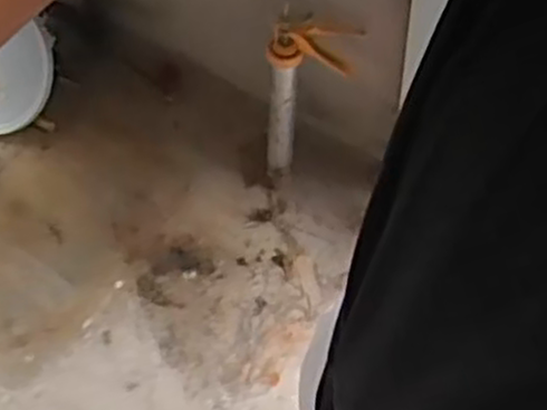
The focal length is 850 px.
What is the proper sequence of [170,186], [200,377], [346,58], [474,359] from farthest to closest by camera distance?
1. [170,186]
2. [200,377]
3. [346,58]
4. [474,359]

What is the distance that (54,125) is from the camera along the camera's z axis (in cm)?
186.8

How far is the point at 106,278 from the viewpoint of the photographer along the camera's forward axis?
71.19 inches

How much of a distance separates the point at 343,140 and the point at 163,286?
0.531 meters

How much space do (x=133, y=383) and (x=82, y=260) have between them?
0.303m

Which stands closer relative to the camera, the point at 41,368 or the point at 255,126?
the point at 41,368

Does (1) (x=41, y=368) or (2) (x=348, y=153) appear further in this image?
(2) (x=348, y=153)

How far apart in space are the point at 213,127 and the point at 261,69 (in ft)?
0.590

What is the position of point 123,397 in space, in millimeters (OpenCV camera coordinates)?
(-290, 369, 1668)

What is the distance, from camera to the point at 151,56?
6.221 feet

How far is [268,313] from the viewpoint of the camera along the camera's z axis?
68.34 inches

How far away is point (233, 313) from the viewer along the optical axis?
5.701 feet

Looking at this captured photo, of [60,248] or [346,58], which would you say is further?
[60,248]

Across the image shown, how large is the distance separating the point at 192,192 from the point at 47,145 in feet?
1.103

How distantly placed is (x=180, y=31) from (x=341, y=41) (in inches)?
20.74

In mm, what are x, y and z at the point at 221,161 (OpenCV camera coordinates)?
(-119, -100, 1944)

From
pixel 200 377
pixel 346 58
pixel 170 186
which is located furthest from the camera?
pixel 170 186

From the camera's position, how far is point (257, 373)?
1672 mm

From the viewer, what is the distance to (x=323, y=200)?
1.870m

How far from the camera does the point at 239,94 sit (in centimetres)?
197.7

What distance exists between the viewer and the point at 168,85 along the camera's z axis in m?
1.929

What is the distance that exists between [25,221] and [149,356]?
1.355 ft

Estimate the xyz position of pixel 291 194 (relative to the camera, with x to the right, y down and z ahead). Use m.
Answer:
(0.040, -0.023, 1.870)
